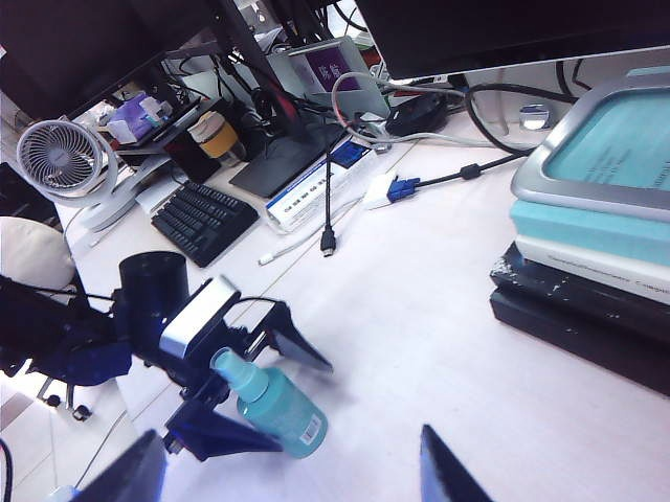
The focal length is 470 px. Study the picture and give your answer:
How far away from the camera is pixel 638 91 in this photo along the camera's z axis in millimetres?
372

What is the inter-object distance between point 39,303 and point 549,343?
41.3cm

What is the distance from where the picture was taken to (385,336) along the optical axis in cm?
47.1

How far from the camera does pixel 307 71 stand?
89.4 centimetres

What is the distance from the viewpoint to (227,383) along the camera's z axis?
0.41 metres

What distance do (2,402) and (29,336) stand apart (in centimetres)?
277.1

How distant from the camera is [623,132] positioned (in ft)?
1.15

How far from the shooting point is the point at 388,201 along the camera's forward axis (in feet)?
2.10

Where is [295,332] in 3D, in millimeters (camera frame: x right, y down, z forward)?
(-43, 78, 451)

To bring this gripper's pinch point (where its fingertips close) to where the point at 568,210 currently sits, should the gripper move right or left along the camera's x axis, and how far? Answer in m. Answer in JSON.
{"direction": "right", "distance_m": 0.164}

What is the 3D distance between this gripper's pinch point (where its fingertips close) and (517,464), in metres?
0.28

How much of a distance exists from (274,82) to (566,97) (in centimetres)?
55.4

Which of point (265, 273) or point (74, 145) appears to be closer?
point (265, 273)

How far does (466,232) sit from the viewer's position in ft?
1.71

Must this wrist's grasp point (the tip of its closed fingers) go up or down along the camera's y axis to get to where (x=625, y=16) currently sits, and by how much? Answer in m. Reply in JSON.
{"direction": "up", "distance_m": 0.165}

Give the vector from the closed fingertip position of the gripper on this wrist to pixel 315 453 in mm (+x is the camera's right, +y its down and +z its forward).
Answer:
(-13, 139, 317)

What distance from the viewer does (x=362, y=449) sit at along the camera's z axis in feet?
1.29

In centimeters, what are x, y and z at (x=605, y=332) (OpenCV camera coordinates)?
(17.7, 5.5, 32.1)

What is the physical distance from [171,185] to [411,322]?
96.7 centimetres

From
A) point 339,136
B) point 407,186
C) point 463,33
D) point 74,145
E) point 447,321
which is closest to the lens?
point 463,33

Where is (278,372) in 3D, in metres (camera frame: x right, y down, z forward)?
(-0.051, 0.102, 0.392)

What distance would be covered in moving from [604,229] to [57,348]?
1.405 feet

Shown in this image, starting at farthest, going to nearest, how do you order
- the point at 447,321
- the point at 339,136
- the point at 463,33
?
the point at 339,136
the point at 447,321
the point at 463,33

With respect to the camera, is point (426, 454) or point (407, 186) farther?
point (407, 186)

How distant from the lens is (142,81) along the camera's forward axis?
127.4 centimetres

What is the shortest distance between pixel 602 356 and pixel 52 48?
1.36 m
